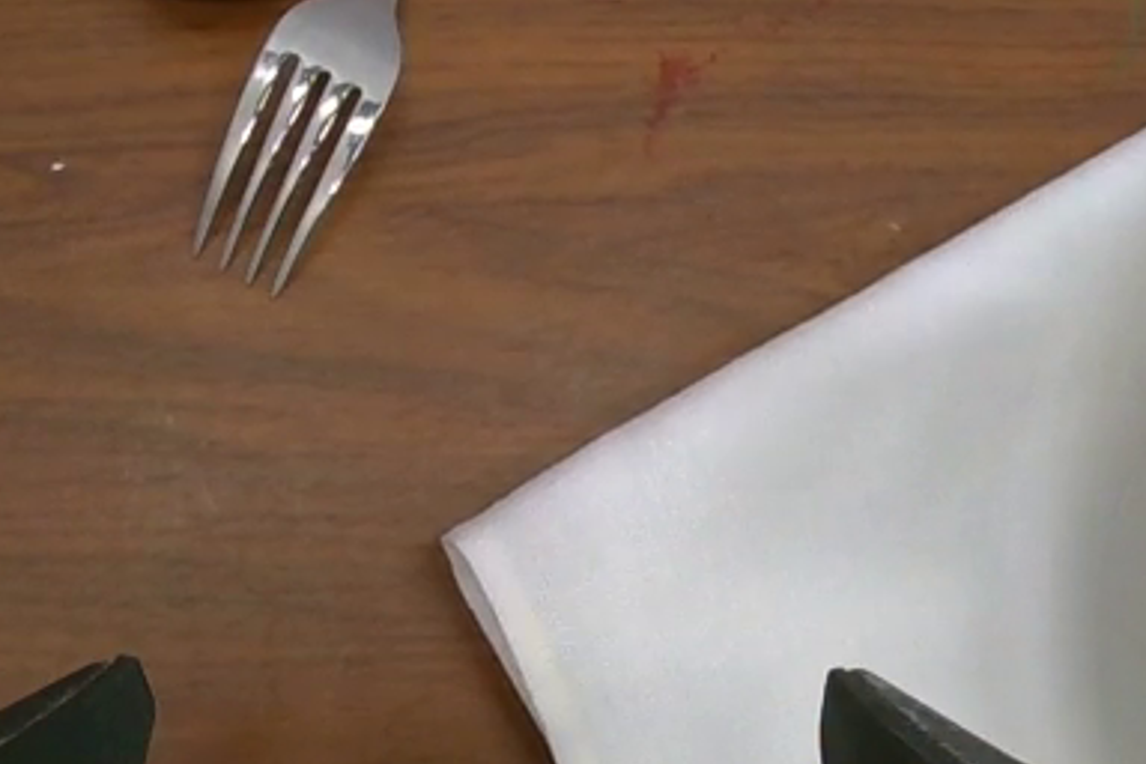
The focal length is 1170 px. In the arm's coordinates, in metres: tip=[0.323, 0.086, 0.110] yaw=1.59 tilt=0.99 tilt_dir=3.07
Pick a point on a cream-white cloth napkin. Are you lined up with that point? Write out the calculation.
Cream-white cloth napkin: pixel (1117, 478)
Where the gripper would land if lowered straight down: (434, 682)
Offset right in the picture ~ 0.163 m
Offset up in the picture ~ 0.048 m
Picture right, in the arm's axes = (cos(yaw), sin(yaw)) = (cos(1.59), sin(1.59)) = (-0.019, 1.000)
Picture up, in the arm's axes = (-sin(yaw), cos(yaw)) = (-1.000, -0.019)
Move = offset right * picture right + offset up * picture up = 0.163 * (-0.019, 1.000) + 0.048 * (-1.000, -0.019) = (-0.051, 0.162) m
Goal = tip + move = (0.323, 0.086) + (-0.051, 0.162) = (0.272, 0.248) m
Distance to move = sqrt((-0.051)**2 + 0.162**2) = 0.170 m
Lined up (within 0.02 m)? 0.170 >= 0.02, so no
